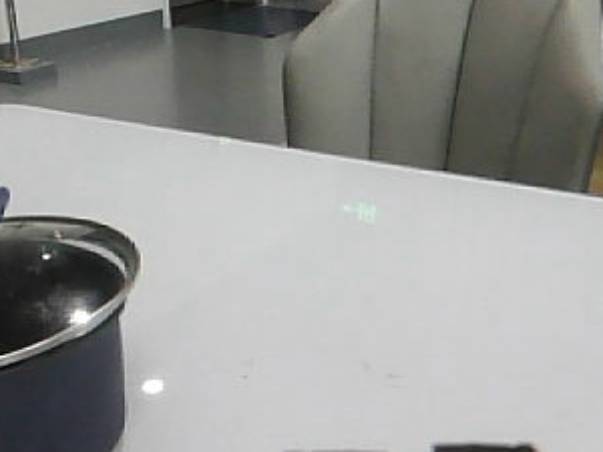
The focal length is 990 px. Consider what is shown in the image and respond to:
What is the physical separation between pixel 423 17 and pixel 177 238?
2.521 ft

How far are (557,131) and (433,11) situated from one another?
11.27 inches

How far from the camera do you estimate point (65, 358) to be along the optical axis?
46.8 cm

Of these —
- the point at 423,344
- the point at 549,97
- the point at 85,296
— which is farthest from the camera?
the point at 549,97

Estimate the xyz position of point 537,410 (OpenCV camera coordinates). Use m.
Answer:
(0.140, 0.110, 0.577)

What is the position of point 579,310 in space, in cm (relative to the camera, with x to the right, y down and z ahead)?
(20.0, 6.1, 69.8)

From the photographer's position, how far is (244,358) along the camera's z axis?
63.8 centimetres

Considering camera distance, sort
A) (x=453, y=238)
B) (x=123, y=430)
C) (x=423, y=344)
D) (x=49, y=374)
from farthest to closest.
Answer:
1. (x=453, y=238)
2. (x=423, y=344)
3. (x=123, y=430)
4. (x=49, y=374)

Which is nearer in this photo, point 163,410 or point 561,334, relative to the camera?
point 163,410

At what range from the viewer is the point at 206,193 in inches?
36.50

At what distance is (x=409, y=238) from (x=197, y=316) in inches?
8.53

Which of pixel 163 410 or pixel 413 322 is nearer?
pixel 163 410

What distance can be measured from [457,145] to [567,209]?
0.610 metres

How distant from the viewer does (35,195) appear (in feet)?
3.028

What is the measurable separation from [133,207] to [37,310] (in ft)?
1.357

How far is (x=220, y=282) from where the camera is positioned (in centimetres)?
74.6

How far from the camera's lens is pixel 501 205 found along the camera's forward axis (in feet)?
2.938

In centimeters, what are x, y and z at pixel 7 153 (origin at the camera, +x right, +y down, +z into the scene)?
(-29.4, -7.2, 103.2)

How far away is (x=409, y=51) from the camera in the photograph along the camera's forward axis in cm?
147.7

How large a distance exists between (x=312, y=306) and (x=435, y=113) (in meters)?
0.834

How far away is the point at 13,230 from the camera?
57.6cm

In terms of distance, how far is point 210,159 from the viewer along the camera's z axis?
1020mm

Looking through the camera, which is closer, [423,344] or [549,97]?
[423,344]
